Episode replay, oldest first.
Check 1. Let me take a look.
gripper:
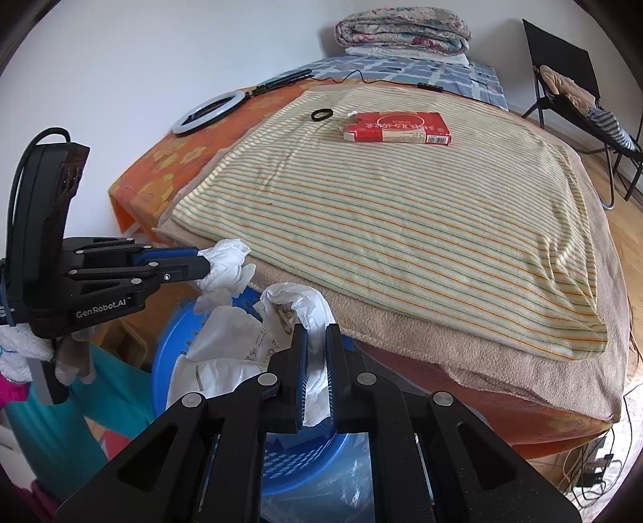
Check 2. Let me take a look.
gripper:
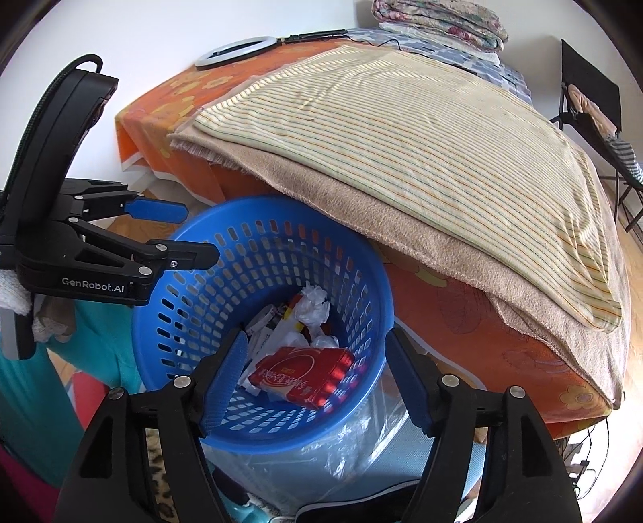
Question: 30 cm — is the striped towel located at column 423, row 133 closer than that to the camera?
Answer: yes

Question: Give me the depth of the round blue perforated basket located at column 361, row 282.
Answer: 24.1 cm

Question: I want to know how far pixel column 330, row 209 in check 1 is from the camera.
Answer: 24.7 cm

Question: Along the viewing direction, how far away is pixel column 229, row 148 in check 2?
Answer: 21.7 cm

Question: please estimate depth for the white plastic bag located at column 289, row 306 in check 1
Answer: 12.1 cm

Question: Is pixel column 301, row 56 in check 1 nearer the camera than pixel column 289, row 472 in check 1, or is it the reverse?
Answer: pixel column 289, row 472 in check 1

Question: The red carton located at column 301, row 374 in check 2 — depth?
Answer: 25.5 cm

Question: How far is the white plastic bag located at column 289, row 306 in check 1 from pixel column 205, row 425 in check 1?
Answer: 7.2 cm

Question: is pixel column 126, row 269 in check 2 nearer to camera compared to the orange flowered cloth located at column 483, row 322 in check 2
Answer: yes

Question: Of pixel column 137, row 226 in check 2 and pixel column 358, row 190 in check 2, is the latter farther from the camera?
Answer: no

